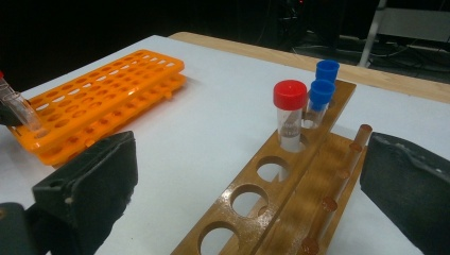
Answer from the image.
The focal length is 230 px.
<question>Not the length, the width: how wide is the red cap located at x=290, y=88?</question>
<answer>About 19 mm</answer>
